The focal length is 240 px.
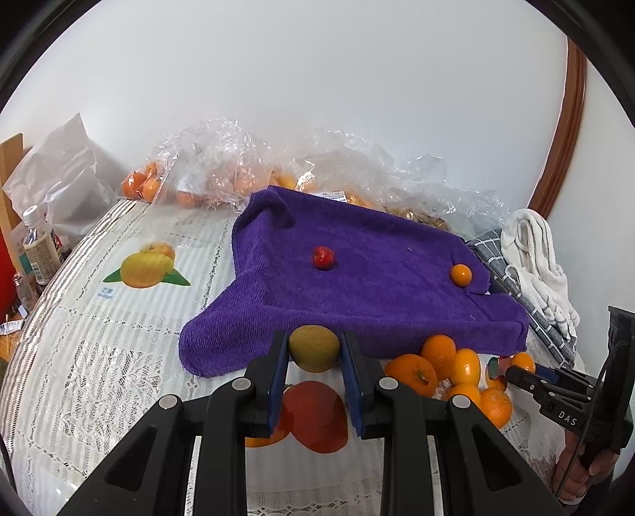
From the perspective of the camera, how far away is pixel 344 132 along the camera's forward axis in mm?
346

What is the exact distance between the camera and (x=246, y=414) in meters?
0.068

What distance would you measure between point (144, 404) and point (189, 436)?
0.081 meters

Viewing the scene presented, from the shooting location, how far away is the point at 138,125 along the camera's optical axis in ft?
0.980

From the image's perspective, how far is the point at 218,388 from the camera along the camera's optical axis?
0.072 m

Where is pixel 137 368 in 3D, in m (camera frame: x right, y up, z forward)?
(-0.117, -0.062, 0.123)

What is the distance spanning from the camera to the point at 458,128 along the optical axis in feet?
1.207

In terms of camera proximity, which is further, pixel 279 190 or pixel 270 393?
pixel 279 190

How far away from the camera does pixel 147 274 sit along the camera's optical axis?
184 millimetres

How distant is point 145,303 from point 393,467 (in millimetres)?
198

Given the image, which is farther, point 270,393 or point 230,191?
point 230,191

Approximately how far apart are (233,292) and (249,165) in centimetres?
22.0

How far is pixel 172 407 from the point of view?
0.200 ft

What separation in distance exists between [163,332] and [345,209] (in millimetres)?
269

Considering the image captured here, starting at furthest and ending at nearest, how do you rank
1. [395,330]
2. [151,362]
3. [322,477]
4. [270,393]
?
[395,330] > [151,362] > [322,477] > [270,393]

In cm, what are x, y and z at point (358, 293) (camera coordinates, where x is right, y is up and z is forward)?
(4.4, -1.8, 23.5)

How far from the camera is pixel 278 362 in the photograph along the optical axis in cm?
9.1

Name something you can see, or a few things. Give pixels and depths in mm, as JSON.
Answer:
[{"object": "green-brown oval kiwi", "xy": [314, 347], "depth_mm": 109}]
